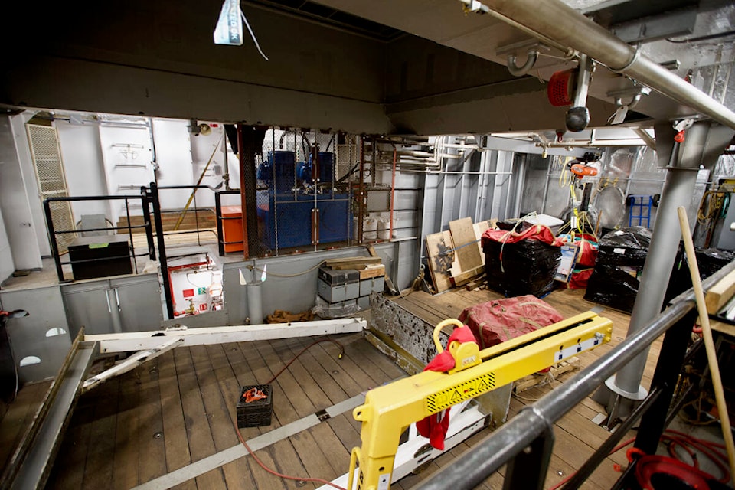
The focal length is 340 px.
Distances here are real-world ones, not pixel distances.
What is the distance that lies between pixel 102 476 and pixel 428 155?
6.16 metres

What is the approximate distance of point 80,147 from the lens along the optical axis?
6.80 metres

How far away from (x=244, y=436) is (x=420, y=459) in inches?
62.4

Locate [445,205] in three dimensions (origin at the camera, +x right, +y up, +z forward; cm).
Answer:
(178, 90, 761)

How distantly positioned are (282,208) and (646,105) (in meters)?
4.17

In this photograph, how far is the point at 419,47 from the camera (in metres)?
4.88

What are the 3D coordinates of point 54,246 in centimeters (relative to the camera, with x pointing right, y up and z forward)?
(-334, -2, 358)

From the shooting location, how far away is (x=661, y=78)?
1458mm

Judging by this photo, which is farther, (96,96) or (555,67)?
(96,96)

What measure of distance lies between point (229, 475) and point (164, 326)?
2.44 meters

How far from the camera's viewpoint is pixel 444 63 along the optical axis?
4594 mm

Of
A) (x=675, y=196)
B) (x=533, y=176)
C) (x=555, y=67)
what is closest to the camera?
(x=555, y=67)

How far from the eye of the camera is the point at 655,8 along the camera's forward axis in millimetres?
1308

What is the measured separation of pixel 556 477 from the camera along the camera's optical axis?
266 centimetres

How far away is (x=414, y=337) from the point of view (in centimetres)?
374

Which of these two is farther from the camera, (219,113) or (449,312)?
(449,312)

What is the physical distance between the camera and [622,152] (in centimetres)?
827

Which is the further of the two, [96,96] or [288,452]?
[96,96]

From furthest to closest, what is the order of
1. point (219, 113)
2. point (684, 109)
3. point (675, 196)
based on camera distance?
point (219, 113), point (675, 196), point (684, 109)

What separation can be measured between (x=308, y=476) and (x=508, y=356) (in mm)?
1985

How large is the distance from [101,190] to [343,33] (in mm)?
5994

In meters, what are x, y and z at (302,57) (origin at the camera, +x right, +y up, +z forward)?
(-0.93, 2.68, 4.77)

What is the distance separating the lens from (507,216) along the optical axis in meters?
9.18
